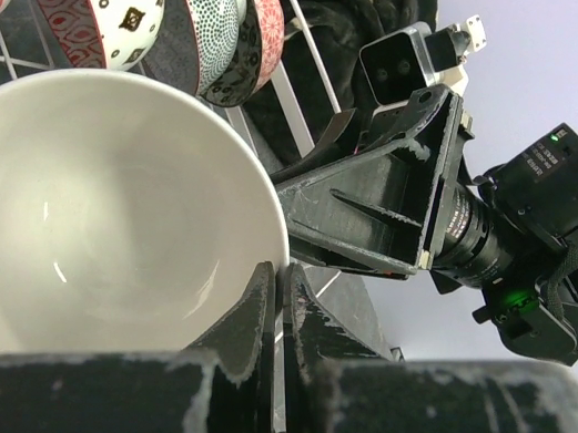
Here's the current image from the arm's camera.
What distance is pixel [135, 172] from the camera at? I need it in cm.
16.7 centimetres
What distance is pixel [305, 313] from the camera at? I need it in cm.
9.7 centimetres
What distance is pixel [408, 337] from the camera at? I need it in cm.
80.0 centimetres
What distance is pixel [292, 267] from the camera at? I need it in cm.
13.4 centimetres
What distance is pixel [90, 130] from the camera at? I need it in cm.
14.6 centimetres
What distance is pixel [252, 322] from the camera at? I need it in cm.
9.2 centimetres
